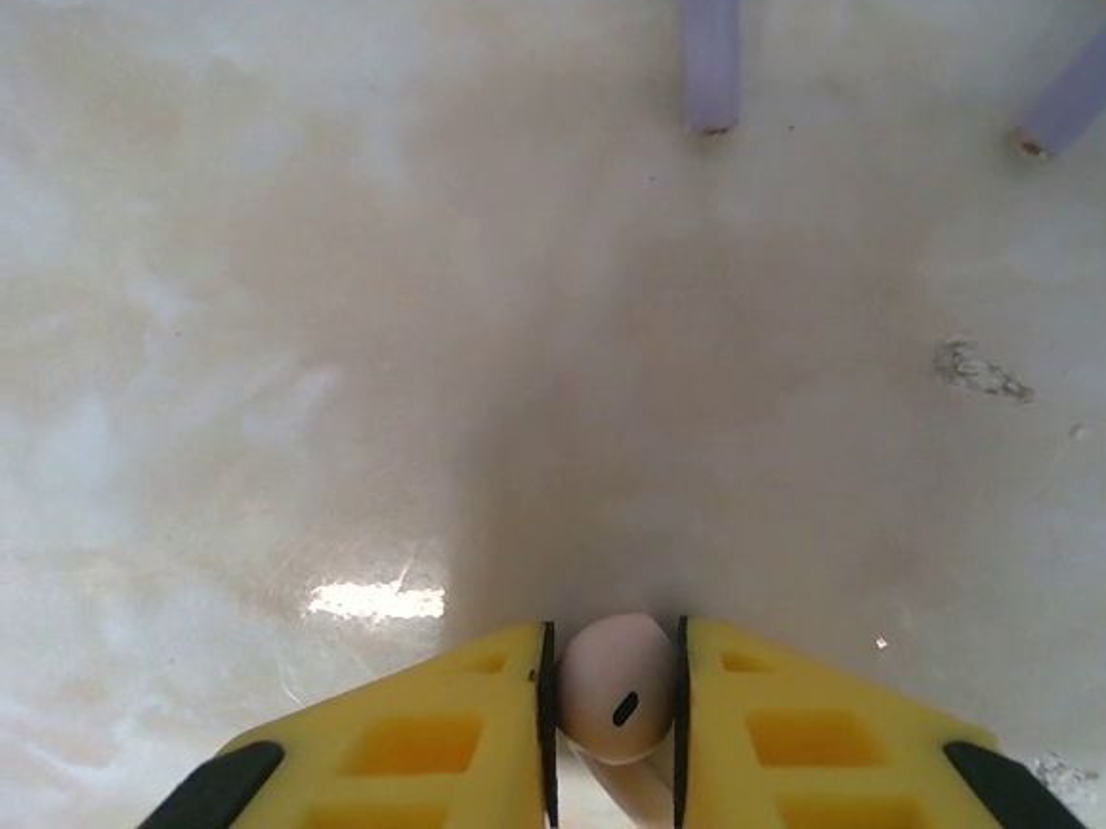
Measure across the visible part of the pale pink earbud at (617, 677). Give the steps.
Real span ~ 1.8 cm
Edge pixels: (617, 616), (617, 765)
Apparent span = 765 - 616 = 149 px
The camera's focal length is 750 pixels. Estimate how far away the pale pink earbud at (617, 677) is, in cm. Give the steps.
Depth = focal length * real span / apparent span = 750 * 1.8 / 149 = 9.1 cm
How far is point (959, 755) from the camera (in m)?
0.06
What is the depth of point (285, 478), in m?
0.09
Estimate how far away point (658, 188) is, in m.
0.08
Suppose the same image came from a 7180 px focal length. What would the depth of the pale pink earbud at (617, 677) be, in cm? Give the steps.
Depth = focal length * real span / apparent span = 7180 * 1.8 / 149 = 86.7 cm
